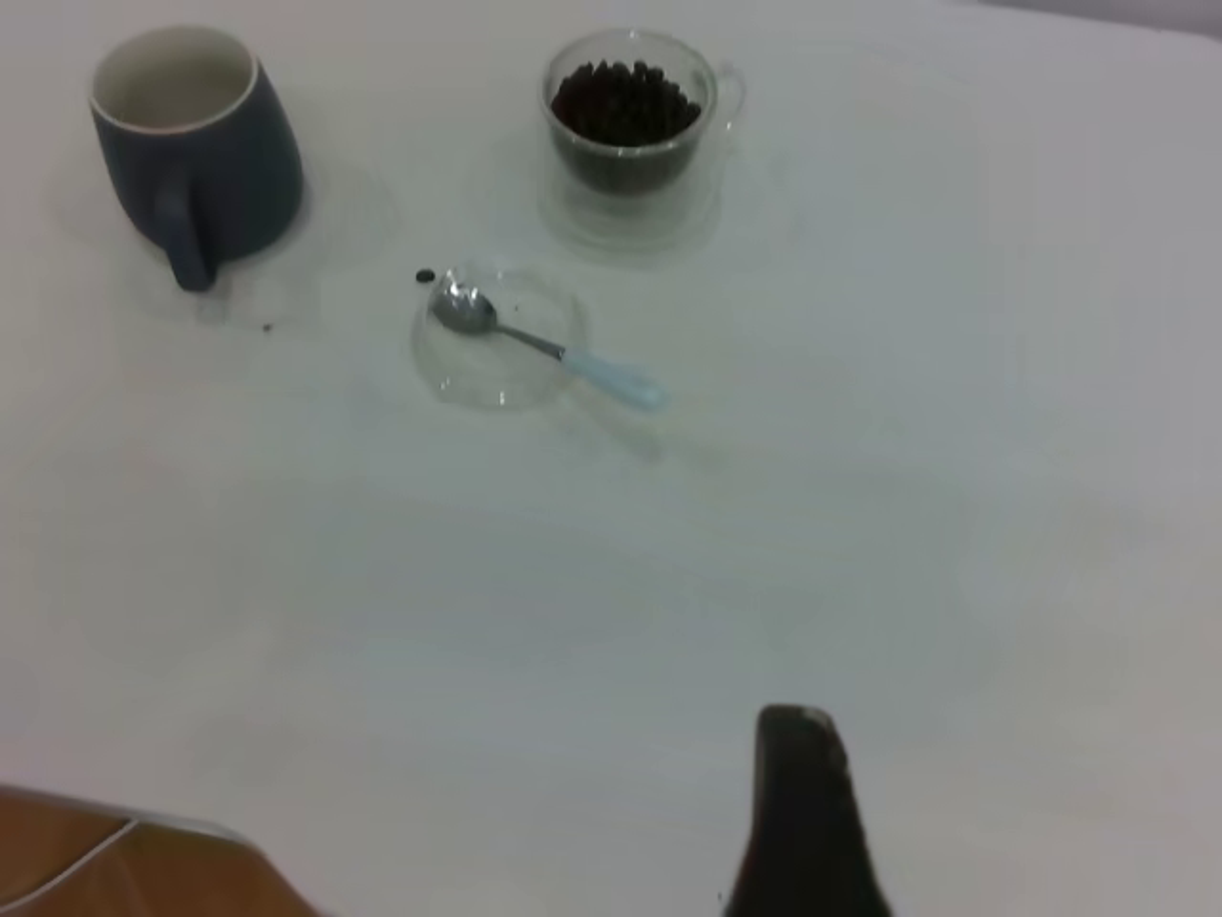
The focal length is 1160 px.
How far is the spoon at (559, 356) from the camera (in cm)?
59.8
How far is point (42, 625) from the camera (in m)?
0.496
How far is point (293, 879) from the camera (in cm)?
44.5
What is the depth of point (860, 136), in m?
0.658
